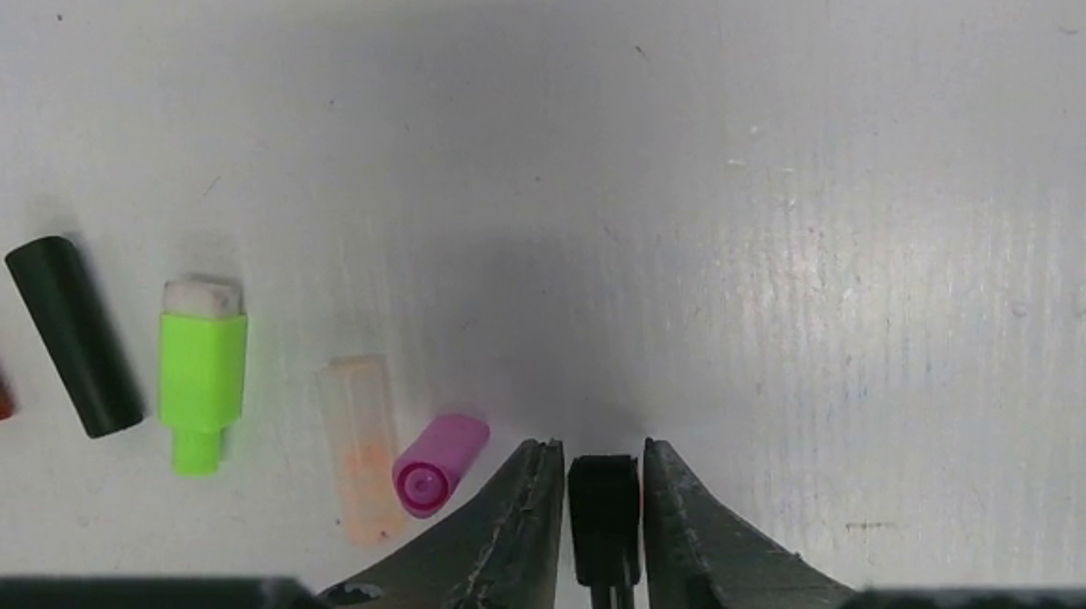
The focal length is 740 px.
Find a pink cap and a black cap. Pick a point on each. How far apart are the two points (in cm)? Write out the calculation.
Pink cap: at (426, 473), depth ≈ 13.1 cm
Black cap: at (47, 267), depth ≈ 14.7 cm
Offset in the image plane ≈ 9.0 cm
Depth offset = 14.7 - 13.1 = 1.6 cm
Straight-line distance = √(offset in the image plane² + depth offset²) = √(9.0² + 1.6²) = 9.1 cm
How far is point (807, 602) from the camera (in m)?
0.07
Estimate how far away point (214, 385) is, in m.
0.15
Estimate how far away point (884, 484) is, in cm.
15.8
